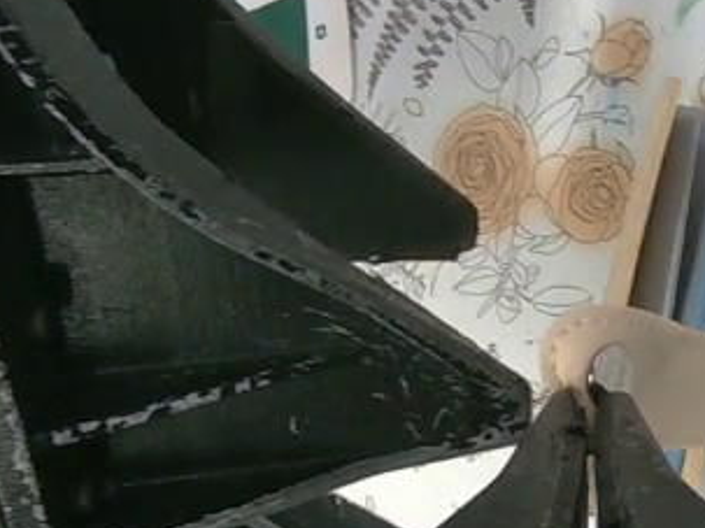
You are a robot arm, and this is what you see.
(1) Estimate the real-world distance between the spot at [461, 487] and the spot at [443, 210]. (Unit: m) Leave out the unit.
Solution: 0.095
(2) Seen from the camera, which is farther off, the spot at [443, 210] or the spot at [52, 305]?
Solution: spot at [443, 210]
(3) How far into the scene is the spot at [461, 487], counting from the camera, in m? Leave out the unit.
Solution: 0.298
